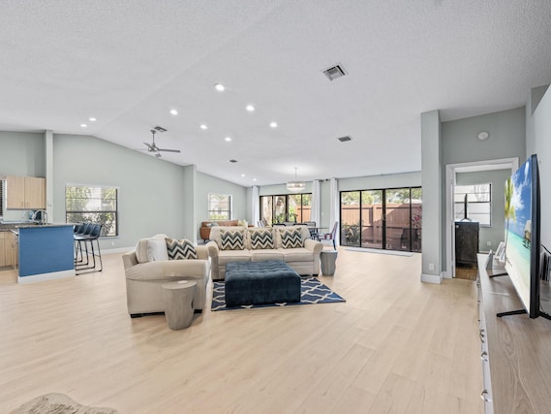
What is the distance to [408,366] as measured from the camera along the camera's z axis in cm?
214

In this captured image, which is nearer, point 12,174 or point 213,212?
point 12,174

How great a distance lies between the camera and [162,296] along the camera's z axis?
10.1 ft

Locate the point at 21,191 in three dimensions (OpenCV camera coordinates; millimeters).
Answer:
(-5988, -366, 5991)

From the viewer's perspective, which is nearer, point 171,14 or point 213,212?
point 171,14

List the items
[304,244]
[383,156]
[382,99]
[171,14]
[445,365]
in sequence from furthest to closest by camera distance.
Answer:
[383,156], [304,244], [382,99], [171,14], [445,365]

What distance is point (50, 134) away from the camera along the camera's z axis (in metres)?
6.37

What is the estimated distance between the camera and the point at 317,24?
2.75 meters

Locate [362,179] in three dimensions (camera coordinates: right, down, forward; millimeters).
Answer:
(2982, -936, 9290)

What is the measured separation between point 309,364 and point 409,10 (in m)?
3.25

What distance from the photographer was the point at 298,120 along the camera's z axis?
17.2ft

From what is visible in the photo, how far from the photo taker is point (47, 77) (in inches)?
146

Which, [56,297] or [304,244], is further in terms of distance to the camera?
[304,244]

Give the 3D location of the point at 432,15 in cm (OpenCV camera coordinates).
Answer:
(147, -180, 257)

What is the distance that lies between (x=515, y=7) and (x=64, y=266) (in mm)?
7149

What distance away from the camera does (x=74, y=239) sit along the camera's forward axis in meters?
4.98

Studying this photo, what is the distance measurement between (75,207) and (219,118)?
510 centimetres

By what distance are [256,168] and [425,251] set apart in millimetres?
5934

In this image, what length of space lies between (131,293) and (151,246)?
571 mm

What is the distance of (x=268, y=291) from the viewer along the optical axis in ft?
11.1

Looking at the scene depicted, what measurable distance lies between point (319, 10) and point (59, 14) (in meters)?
2.54

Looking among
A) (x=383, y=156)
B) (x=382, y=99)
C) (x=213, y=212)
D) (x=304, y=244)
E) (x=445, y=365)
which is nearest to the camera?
(x=445, y=365)

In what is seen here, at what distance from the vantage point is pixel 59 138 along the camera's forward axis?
6.78 metres
